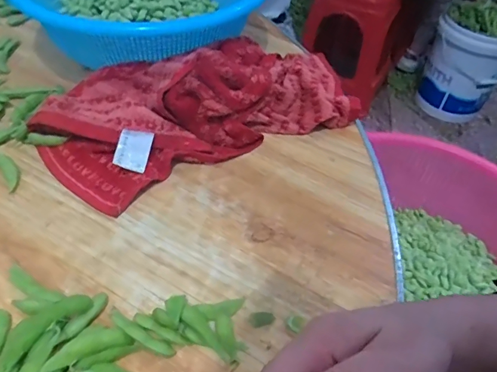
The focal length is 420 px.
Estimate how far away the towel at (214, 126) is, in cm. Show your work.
Edge pixels: (46, 166), (324, 57)
Real size: about 30.0 cm
Size in pixels = sqrt((324 - 46)^2 + (166 - 57)^2) = 299 px
Depth = focal length * real size / size in pixels = 420 * 30.0 / 299 = 42.1 cm
